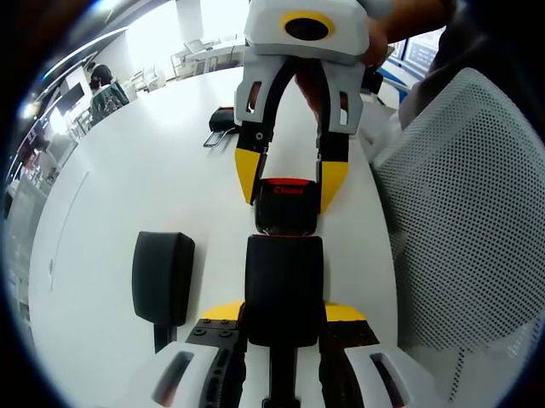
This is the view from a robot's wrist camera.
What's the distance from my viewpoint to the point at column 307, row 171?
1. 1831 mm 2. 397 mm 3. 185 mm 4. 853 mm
3. 185 mm
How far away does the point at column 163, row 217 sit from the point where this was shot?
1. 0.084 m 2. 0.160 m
2. 0.160 m
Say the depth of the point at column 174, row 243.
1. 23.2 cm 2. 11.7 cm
2. 11.7 cm
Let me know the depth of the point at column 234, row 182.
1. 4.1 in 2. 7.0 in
2. 7.0 in
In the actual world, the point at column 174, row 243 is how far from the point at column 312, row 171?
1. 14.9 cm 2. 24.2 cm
1. 14.9 cm
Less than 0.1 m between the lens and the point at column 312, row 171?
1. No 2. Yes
1. No
